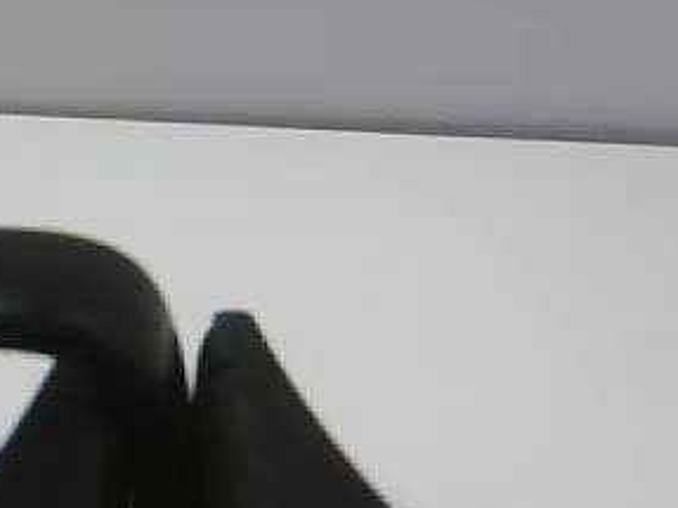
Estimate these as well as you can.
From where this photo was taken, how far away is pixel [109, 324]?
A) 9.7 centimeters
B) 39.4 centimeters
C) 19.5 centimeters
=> A
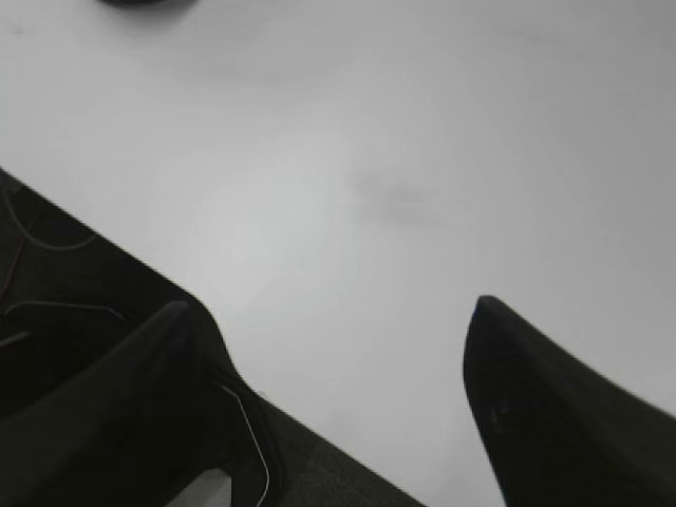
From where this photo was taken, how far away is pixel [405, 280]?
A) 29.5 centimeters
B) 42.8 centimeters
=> A
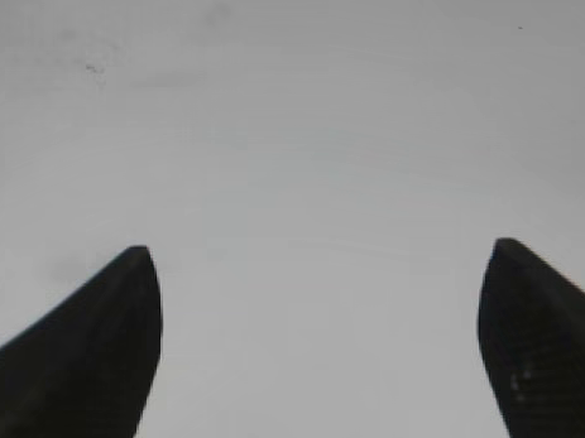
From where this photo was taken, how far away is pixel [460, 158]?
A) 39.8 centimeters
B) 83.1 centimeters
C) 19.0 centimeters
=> A
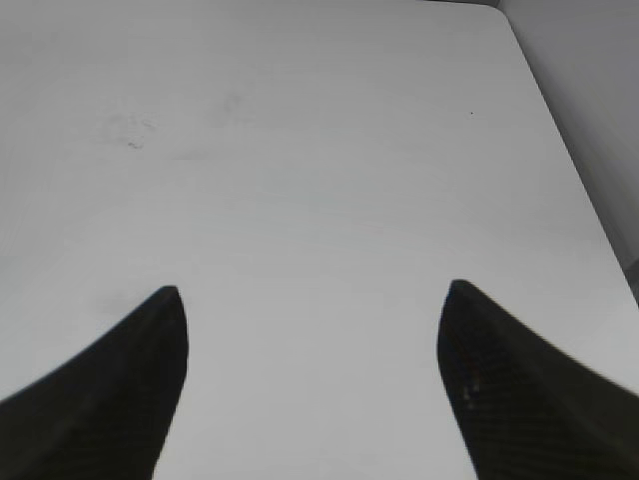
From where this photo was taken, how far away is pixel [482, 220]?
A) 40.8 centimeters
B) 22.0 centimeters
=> A
